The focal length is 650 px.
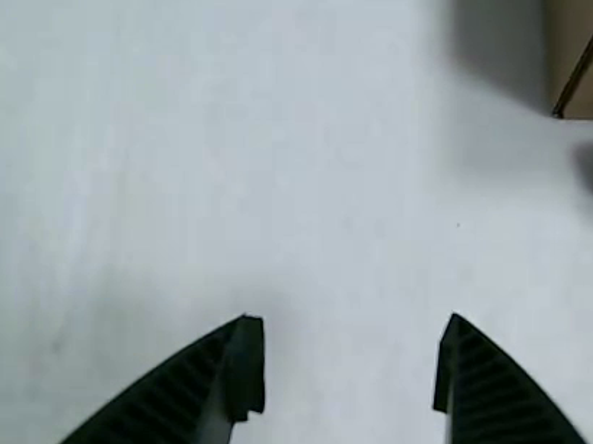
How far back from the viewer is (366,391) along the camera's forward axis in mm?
177

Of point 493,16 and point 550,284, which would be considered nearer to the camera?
point 550,284

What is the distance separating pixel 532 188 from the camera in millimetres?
197

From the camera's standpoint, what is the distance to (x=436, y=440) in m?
0.170

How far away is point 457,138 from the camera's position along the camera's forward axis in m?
0.206

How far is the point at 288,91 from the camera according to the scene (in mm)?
217

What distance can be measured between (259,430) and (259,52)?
0.408 ft

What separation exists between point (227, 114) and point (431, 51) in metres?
0.071

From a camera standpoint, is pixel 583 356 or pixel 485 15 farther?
pixel 485 15

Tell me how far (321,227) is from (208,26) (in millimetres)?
87

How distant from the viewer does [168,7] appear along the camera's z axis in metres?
0.235

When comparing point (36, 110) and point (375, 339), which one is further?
point (36, 110)

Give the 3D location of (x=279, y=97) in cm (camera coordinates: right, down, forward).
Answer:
(-0.5, -4.1, 21.7)

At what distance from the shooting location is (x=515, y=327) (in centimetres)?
18.1

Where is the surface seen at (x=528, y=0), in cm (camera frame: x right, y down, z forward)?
(7.9, -7.5, 22.6)

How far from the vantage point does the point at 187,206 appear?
20.3 centimetres

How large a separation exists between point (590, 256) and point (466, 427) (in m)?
0.110

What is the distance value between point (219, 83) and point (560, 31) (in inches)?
4.27

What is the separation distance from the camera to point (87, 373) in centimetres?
18.3

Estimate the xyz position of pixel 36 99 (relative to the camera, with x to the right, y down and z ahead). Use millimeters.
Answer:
(-88, -42, 223)

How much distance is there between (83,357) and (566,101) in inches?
6.35
